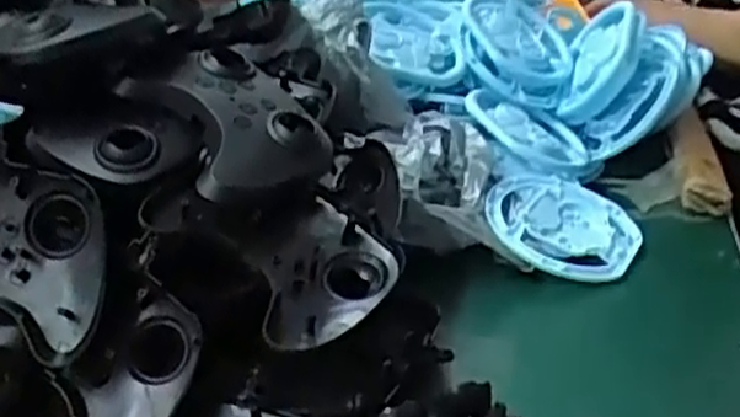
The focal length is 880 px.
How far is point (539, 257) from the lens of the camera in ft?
1.844

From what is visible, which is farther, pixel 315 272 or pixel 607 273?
pixel 607 273

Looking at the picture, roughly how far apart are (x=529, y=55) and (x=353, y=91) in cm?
20.5

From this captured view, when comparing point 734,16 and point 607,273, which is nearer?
point 607,273

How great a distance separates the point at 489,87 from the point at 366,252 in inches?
12.32

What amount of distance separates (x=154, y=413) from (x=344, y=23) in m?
0.305

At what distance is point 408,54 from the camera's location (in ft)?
2.307

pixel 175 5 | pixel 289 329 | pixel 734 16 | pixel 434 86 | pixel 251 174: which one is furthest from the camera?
pixel 734 16

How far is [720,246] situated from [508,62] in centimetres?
22.4

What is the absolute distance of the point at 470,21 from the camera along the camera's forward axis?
749 millimetres

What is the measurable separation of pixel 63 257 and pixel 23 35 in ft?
0.403

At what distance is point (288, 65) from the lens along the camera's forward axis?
56.4 centimetres

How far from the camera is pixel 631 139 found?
72.0 centimetres

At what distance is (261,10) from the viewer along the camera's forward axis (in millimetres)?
621

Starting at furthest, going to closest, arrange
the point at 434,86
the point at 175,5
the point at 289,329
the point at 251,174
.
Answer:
the point at 434,86 > the point at 175,5 > the point at 251,174 > the point at 289,329

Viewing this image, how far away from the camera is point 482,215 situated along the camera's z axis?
1.894 ft

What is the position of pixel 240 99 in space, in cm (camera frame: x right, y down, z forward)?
(-7.1, -6.0, 47.8)

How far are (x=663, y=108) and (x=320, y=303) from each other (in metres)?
0.423

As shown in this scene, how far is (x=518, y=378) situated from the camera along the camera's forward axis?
475mm

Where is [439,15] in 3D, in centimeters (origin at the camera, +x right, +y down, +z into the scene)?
(6.1, -17.1, 78.1)

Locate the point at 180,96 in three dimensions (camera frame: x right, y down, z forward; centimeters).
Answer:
(-10.2, -6.0, 47.0)

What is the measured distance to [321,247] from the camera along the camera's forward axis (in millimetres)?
447
